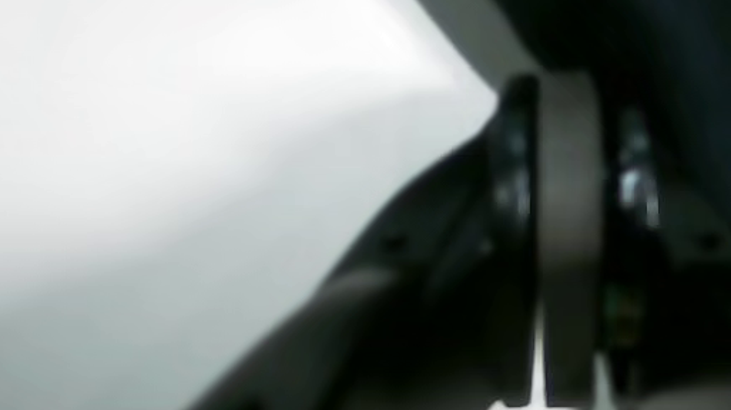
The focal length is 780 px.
(1) Report the depth value at point column 91, row 235. Reply in plain English.
Solution: Depth: 137 millimetres.
(2) Find the distance between point column 368, row 145 and the camera. Reply in plain English.
Solution: The camera is 135 millimetres from point column 368, row 145.
(3) For this image, determine the depth of point column 89, row 372. Reply in plain English.
Solution: About 138 millimetres.
(4) Does point column 27, row 117 fall at a range of less than 65 millimetres from the camera? Return a boolean.
Solution: False
(5) How far off is point column 282, row 43 from whoever took this picture? Reply in plain English.
Solution: Approximately 134 millimetres.
(6) How far does the camera sit from point column 77, row 56? Reply in plain English.
Solution: Depth: 135 millimetres.
(7) Determine the distance from point column 91, row 235 to point column 43, row 234. Reply in plain English.
Solution: Somewhere around 7 millimetres.
(8) Between point column 89, row 372 and point column 27, row 117, how far is it? Reply in plain English.
Solution: Looks like 41 millimetres.
